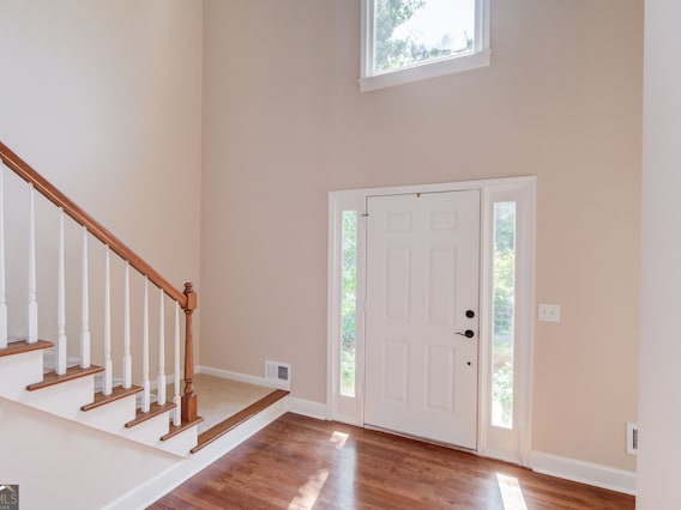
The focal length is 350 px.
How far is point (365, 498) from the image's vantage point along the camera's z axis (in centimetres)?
225

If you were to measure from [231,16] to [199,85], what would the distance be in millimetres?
806

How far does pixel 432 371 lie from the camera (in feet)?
9.62

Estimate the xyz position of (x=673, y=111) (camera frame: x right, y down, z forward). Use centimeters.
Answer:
(89, -39, 97)

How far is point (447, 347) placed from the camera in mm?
2879

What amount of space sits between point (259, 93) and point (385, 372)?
3.04 m

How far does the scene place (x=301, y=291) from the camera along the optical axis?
341cm

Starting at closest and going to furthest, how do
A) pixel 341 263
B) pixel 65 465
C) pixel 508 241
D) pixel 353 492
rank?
pixel 65 465 < pixel 353 492 < pixel 508 241 < pixel 341 263

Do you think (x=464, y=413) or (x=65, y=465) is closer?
(x=65, y=465)

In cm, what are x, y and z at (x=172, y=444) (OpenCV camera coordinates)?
(-112, 126, 224)

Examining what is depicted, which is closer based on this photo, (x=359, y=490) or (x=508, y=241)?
(x=359, y=490)

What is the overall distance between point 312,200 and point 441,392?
2048mm

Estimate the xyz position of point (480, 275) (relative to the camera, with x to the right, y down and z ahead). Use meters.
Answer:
(1.09, 0.17, 2.77)

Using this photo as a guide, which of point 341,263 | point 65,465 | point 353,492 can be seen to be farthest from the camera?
point 341,263

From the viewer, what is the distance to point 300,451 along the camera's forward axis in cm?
275

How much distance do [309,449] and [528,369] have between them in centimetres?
179

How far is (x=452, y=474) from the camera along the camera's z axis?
2.52 meters

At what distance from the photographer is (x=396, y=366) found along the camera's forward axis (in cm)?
305

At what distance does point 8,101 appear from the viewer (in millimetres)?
2368

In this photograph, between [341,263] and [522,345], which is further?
[341,263]

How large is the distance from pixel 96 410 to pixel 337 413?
2044 mm

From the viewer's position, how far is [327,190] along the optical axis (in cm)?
329

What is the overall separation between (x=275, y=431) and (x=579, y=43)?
383 centimetres
